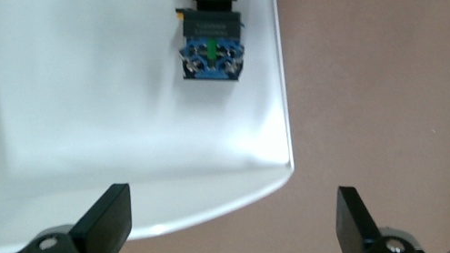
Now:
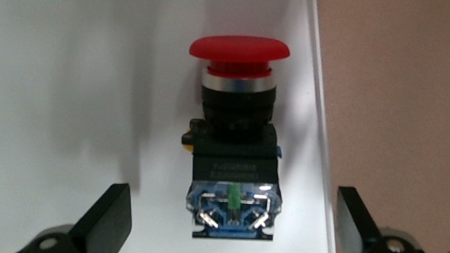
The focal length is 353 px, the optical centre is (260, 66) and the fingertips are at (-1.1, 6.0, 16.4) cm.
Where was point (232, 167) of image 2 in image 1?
[209, 26]
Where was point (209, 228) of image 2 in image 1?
[195, 73]
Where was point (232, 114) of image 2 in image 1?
out of view
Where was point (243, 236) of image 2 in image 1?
[218, 77]
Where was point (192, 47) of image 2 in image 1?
out of view
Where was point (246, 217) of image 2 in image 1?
[220, 64]
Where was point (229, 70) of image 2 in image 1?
out of view
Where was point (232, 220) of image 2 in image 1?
[210, 68]
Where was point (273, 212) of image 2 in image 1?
[238, 61]
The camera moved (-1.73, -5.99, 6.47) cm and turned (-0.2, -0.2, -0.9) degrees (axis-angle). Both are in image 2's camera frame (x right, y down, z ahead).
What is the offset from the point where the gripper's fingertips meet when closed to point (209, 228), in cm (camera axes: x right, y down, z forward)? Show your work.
In image 1: (195, 73)
Lens distortion: small
Without the rotation = (195, 73) rotated by (0.2, 0.2, 0.9) degrees = (196, 71)
Parallax in y = 71 - 228 = -157 px
Pixels from centre = 71 - 66 = 5 px
Depth = (focal length × move down - pixels from centre × move ahead) / parallax = (353 × (-5.99) - 5 × 6.47) / (-157) = (-2114.47 - 32.35) / (-157) = -2146.82 / (-157) = 13.7 cm
Right of the camera = (x - centre x) × depth / focal length = (209 - 260) × 13.7 / 353 = -2.0 cm
Down from the camera = (y - centre y) × depth / focal length = (228 - 66) × 13.7 / 353 = 6.3 cm
Offset = (right, down, depth) - fingertips = (-2.0, 6.3, 13.7) - (-1.1, 6.0, 16.4) = (-0.9, 0.3, -2.7) cm
Would closing now pinch that exact spot? maybe
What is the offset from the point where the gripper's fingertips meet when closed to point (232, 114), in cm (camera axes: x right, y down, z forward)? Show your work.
In image 1: out of view, so can't triangulate
Depth ≈ 14.4 cm
Right of the camera = (x - centre x) × depth / focal length = (232 - 260) × 14.4 / 353 = -1.1 cm
Down from the camera = (y - centre y) × depth / focal length = (114 - 66) × 14.4 / 353 = 2.0 cm
Offset = (right, down, depth) - fingertips = (-1.1, 2.0, 14.4) - (-1.1, 6.0, 16.4) = (0.0, -4.0, -2.0) cm
Would closing now pinch that exact spot? no
